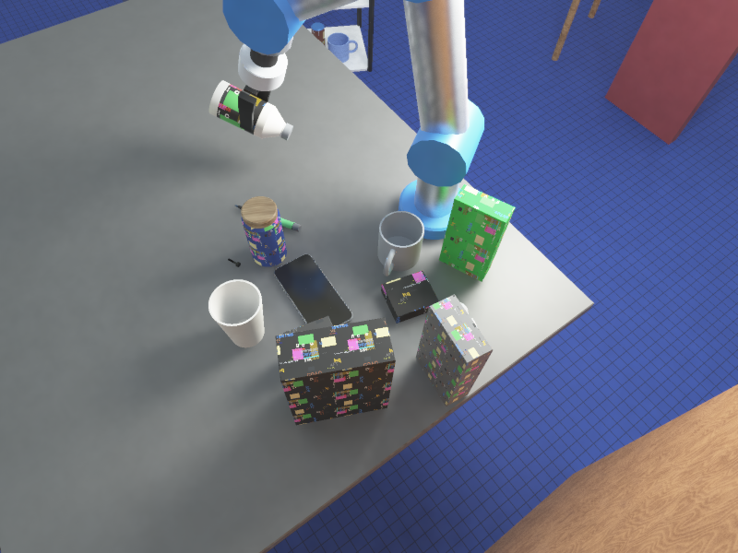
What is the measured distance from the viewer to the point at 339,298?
0.930 meters

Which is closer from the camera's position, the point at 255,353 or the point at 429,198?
the point at 255,353

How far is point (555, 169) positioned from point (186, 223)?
4.620 feet

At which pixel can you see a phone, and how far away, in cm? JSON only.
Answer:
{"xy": [312, 291], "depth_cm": 93.5}

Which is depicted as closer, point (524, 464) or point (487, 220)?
point (487, 220)

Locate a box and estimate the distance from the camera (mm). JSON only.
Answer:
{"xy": [451, 349], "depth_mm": 714}

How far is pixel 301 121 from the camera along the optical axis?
116.6 cm

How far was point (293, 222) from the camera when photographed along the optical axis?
3.307ft

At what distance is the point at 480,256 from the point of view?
0.908 m

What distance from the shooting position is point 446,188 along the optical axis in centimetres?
92.1

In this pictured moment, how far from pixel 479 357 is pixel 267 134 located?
58.9 centimetres

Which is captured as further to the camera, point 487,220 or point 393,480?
point 393,480

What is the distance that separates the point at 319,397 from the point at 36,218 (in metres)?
0.694

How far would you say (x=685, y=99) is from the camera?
6.093 feet

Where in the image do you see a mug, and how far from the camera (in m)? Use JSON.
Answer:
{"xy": [399, 235], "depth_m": 1.004}

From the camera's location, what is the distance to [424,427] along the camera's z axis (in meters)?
0.825

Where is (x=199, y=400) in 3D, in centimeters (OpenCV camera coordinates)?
(-26.9, 19.7, 83.8)

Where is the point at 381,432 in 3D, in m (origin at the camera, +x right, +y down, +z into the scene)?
(0.019, 0.243, 0.819)

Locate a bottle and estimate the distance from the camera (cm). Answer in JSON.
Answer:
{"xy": [262, 117], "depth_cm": 97.5}

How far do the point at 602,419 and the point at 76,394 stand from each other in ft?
4.218

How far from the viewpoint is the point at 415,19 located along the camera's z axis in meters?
0.680
